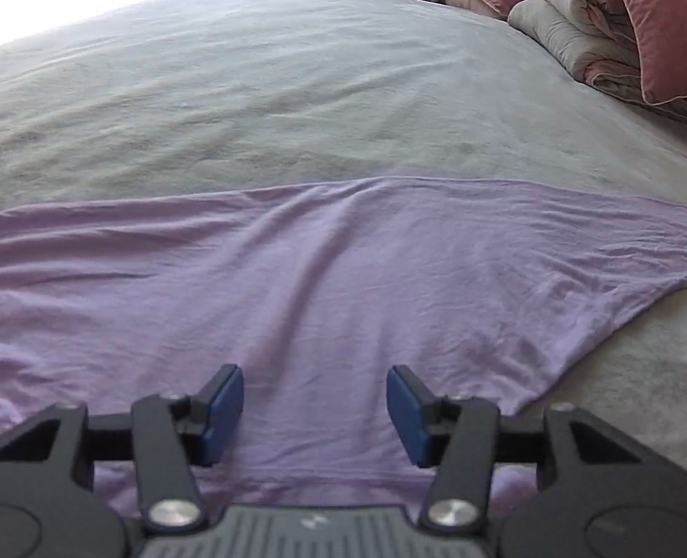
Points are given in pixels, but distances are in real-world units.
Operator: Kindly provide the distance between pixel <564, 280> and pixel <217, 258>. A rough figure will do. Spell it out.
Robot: Two hundred six millimetres.
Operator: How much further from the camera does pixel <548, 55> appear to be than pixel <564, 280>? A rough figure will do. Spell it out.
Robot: Six hundred seventy-nine millimetres.
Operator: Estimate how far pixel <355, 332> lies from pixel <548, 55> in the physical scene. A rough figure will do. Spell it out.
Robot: One thousand thirty-nine millimetres.
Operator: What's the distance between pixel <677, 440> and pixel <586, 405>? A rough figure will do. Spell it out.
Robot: Sixty-four millimetres.
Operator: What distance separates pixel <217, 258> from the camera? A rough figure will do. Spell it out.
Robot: Two hundred twenty-nine millimetres.
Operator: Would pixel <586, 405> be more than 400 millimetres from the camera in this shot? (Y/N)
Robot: N.
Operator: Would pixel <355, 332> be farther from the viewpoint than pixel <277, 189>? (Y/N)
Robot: N.
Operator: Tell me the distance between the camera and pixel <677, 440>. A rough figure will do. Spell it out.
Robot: One hundred ninety-three millimetres.
